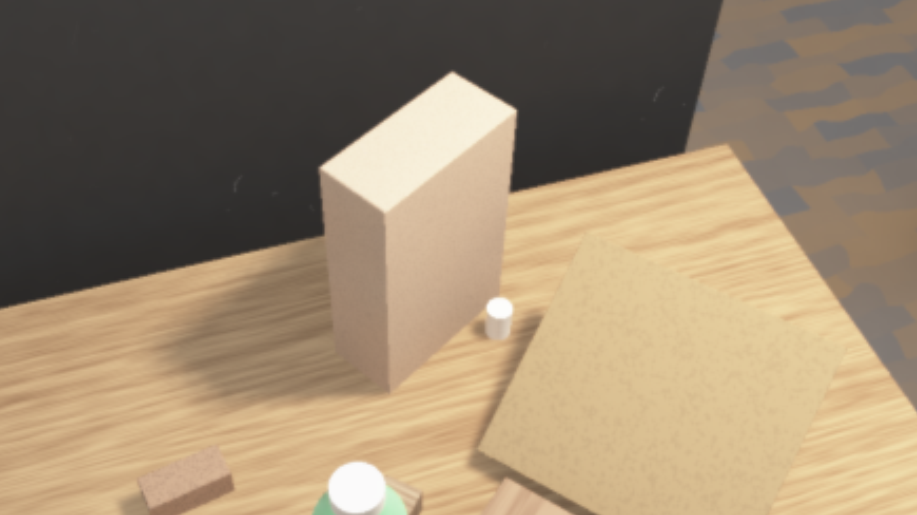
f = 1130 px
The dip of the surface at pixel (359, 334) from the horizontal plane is 90 degrees.
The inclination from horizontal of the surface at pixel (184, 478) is 1 degree.
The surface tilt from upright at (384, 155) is 90 degrees.
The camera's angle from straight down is 41 degrees.
